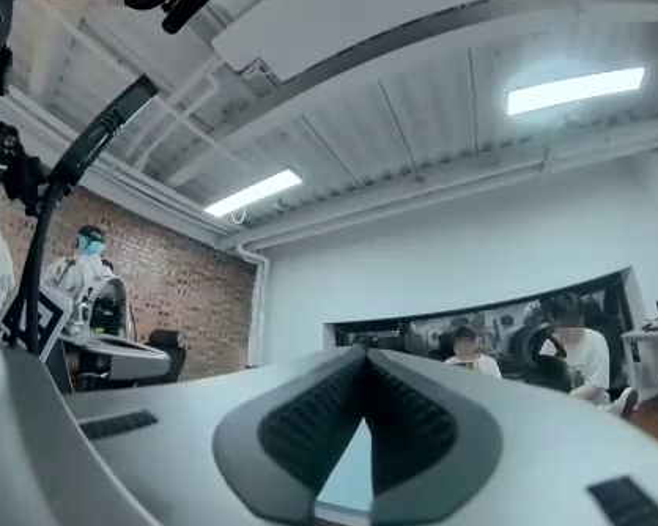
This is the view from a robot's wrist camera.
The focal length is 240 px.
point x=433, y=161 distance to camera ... 2.07 metres
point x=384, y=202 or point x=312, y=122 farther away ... Point x=384, y=202
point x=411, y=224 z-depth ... 2.46 metres
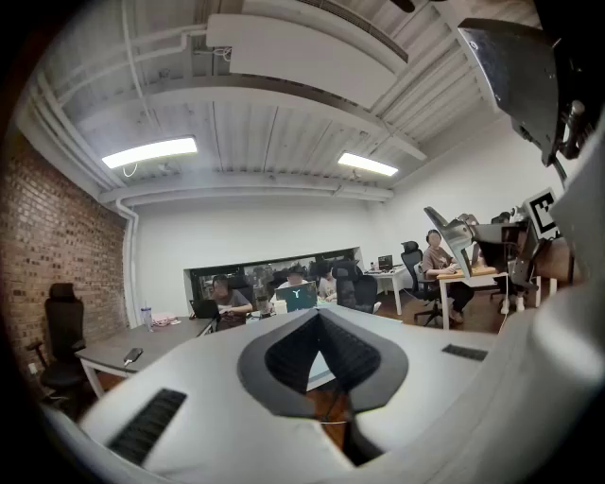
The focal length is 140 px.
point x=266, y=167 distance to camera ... 2.09 metres
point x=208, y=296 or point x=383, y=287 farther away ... Point x=383, y=287
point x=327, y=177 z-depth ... 2.62 metres
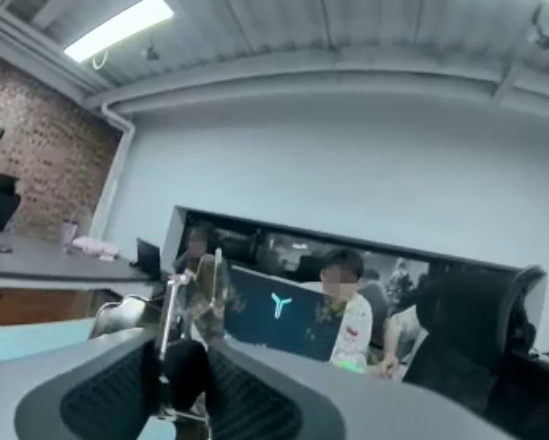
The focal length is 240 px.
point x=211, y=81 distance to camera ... 1.65 metres
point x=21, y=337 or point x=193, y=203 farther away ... Point x=193, y=203
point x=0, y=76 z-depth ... 0.98 metres
